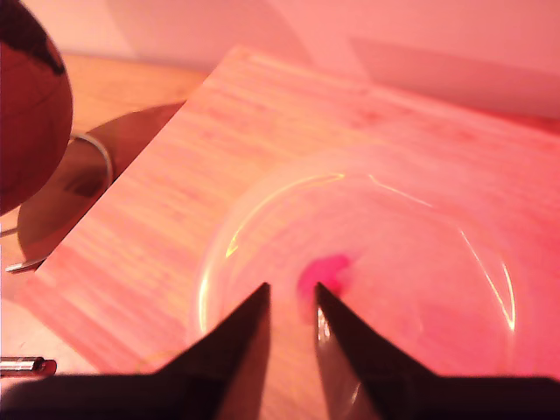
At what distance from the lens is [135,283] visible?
10.66 inches

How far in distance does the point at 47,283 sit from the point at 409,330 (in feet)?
0.806

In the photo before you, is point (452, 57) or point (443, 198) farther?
point (452, 57)

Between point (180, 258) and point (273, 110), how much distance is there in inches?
5.69

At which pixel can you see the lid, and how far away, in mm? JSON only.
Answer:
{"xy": [384, 262], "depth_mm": 247}

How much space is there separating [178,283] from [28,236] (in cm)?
33.3

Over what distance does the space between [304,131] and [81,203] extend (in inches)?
13.22

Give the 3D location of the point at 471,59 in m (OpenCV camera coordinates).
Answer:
(0.194, -0.158, 0.418)

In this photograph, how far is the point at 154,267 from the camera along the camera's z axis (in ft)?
0.901

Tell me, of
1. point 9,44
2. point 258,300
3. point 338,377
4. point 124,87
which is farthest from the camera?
point 124,87

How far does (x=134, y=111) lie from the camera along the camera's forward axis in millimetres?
574

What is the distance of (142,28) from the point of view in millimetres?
586

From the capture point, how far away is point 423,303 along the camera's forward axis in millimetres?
230

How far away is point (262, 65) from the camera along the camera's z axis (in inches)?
14.31

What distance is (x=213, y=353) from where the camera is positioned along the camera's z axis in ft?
0.283

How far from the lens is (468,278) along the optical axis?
23.2 cm

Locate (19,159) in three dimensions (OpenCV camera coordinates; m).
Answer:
(-0.238, -0.045, 0.359)

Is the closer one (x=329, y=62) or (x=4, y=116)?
(x=4, y=116)
